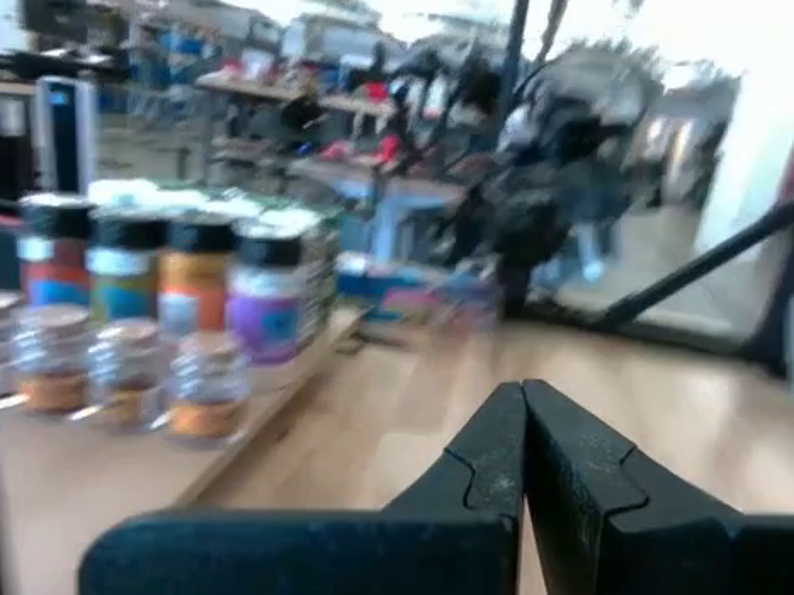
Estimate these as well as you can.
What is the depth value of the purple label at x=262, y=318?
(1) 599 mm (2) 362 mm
2
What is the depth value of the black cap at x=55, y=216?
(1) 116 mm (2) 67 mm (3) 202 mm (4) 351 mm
4
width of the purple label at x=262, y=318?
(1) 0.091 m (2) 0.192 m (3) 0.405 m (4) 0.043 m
4
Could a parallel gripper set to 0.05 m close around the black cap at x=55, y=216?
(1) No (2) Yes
2
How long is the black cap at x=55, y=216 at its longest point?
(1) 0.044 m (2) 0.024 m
1
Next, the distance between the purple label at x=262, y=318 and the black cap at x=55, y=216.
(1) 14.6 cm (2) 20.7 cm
1
